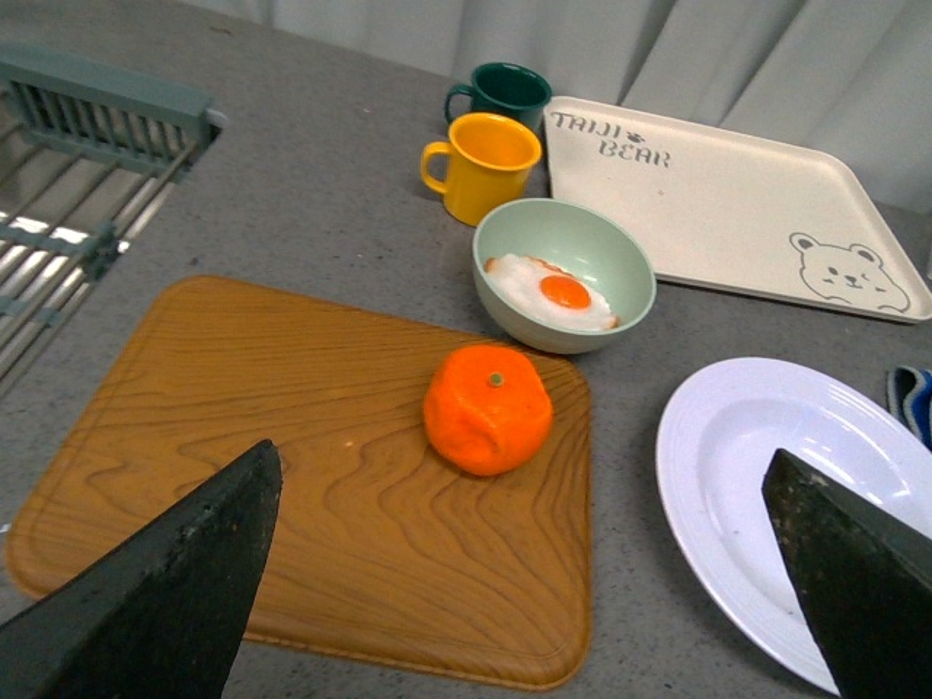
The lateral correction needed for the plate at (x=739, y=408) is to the right.
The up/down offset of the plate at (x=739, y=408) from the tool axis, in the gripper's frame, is 16.5cm down.
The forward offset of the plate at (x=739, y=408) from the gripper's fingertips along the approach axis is 25.2cm.
